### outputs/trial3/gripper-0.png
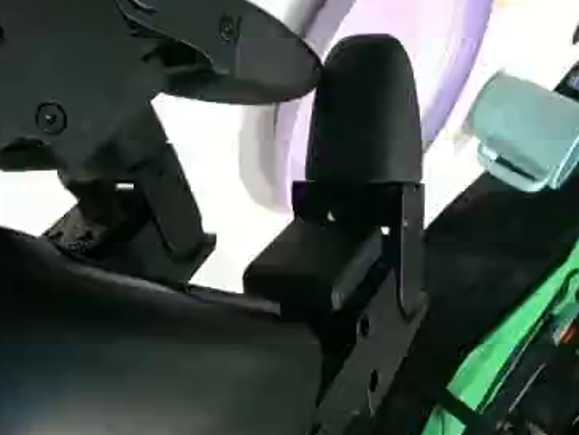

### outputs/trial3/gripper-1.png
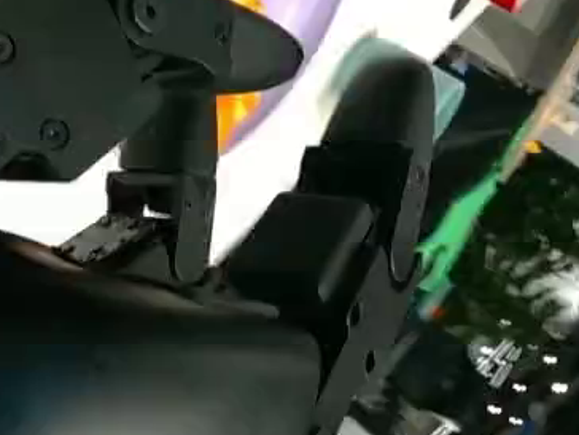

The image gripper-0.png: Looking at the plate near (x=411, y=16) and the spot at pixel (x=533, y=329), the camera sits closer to the plate near (x=411, y=16).
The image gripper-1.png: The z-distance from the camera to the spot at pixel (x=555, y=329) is 472.3 cm.
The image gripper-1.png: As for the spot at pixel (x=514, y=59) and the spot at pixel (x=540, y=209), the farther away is the spot at pixel (x=540, y=209).
